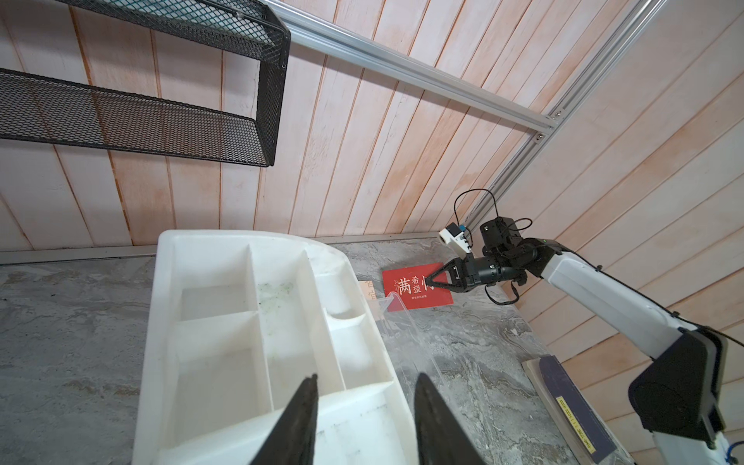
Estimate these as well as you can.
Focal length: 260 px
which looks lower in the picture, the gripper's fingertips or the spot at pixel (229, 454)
the spot at pixel (229, 454)

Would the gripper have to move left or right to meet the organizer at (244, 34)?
left

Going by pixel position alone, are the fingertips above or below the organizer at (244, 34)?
below

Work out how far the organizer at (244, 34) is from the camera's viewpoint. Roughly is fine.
22 cm

